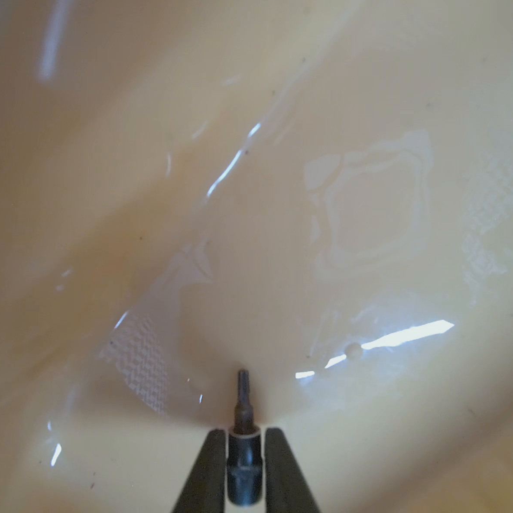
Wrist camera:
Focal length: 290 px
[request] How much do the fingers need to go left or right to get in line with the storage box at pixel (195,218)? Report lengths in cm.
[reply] The left-right offset of the storage box at pixel (195,218) with respect to the end effector is 0.7cm to the left.
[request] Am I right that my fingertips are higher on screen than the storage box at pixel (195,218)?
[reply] No.
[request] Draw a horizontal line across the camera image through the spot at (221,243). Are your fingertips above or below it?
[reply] In the camera image, the fingertips are below the spot at (221,243).
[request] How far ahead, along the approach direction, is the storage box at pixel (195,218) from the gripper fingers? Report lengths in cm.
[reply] Along the tool axis, the storage box at pixel (195,218) sits beyond the tool tip by 1.6cm.
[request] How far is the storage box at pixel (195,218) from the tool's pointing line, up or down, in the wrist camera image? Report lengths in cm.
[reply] Relative to where the jaws point in the wrist view, the storage box at pixel (195,218) is 6.1cm up.
